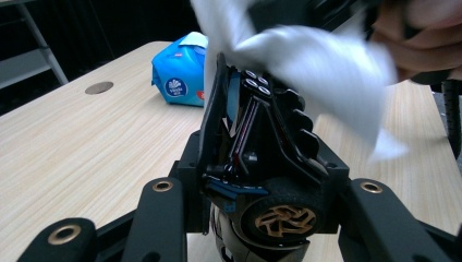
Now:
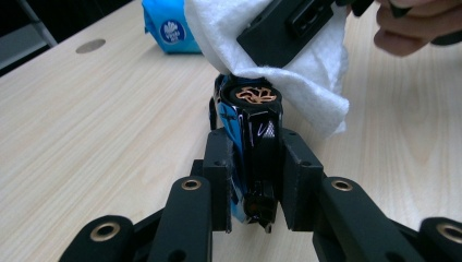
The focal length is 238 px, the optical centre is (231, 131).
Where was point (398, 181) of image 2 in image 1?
hidden
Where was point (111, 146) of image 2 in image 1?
[112, 191]
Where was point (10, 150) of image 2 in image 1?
[15, 186]
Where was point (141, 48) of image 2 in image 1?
[145, 95]
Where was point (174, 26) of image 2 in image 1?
[178, 83]
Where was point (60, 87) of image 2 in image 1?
[68, 127]
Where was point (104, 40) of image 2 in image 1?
[112, 83]
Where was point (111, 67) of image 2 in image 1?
[117, 111]
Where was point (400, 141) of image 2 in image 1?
hidden
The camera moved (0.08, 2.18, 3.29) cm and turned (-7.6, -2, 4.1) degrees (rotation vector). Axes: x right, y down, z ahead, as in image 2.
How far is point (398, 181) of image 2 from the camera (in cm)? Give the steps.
Same point in image 1: hidden, so can't triangulate
Depth by eye ~ 15.0 cm
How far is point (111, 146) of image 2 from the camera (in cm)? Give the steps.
Same point in image 1: (112, 191)
Lens distortion: small
With the camera's turn undone = (112, 191) rotated by (7.6, 2, -4.1) degrees = (128, 165)
Shift in y = 165 - 146 = 19 px
Pixels from centre = 165 - 131 = 34 px
Depth = (focal length * move down - pixels from centre * move ahead) / shift = (238 * 2.18 - 34 * 3.29) / 19 = (518.84 - 111.86) / 19 = 406.98 / 19 = 21.4 cm
